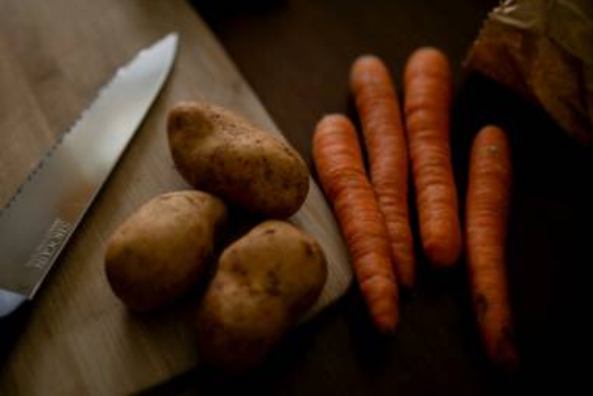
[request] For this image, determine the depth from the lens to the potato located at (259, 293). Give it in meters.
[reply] I'd say 0.441 m.
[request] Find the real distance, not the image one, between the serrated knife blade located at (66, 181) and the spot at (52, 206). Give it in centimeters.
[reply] 1.9 cm or so.
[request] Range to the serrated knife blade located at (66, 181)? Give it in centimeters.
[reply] About 51.4 cm from the camera.
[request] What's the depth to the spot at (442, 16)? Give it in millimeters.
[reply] 668 mm, roughly.
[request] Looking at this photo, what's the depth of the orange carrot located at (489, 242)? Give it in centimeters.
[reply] 51.8 cm.
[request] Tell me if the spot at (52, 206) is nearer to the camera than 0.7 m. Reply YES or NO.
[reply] YES
